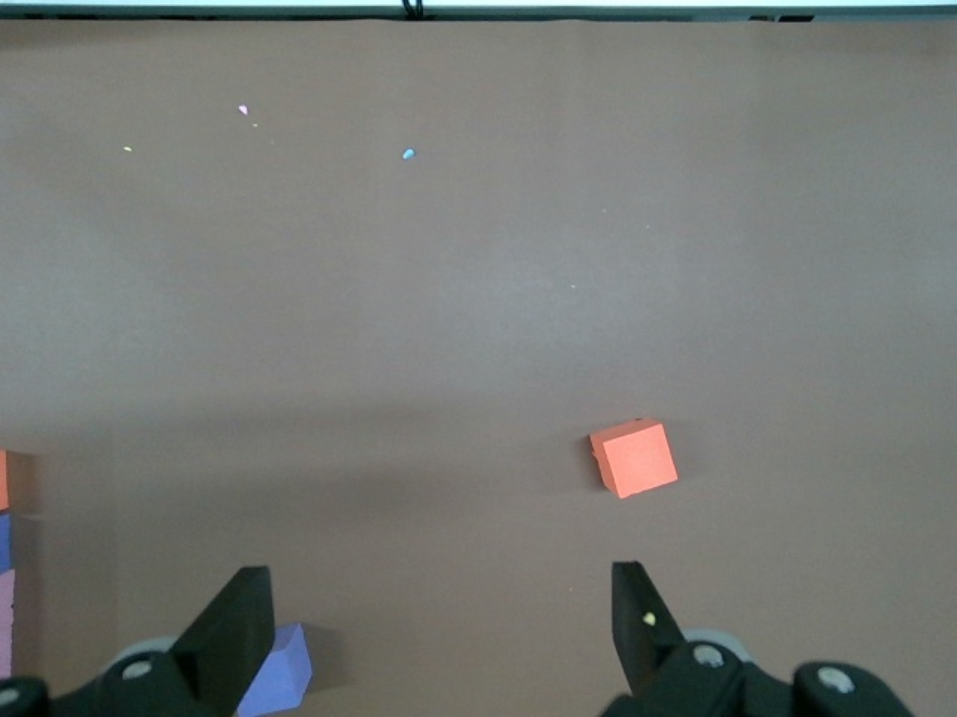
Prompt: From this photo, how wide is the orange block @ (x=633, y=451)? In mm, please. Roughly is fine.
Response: Approximately 69 mm.

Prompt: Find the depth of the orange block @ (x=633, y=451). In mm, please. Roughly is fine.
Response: Approximately 563 mm.

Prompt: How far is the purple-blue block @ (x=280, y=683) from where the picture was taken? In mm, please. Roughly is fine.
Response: Approximately 562 mm.

